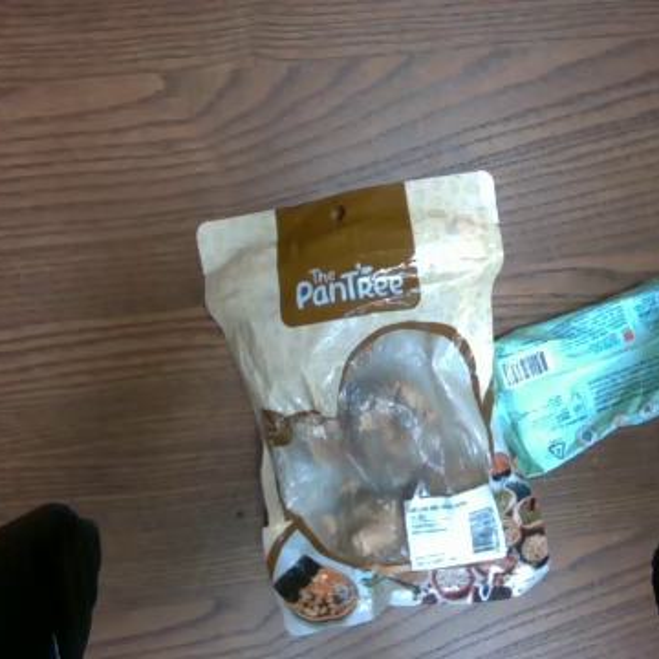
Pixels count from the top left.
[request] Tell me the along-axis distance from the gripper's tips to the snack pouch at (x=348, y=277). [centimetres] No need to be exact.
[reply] 20
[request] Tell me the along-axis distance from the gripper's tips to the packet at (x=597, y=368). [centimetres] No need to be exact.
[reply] 21
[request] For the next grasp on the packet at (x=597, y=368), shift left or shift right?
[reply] right
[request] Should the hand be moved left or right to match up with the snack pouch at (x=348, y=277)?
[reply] left
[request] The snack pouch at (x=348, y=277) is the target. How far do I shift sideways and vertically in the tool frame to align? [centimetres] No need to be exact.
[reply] 1 to the left, 3 down
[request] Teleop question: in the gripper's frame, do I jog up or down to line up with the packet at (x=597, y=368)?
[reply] down
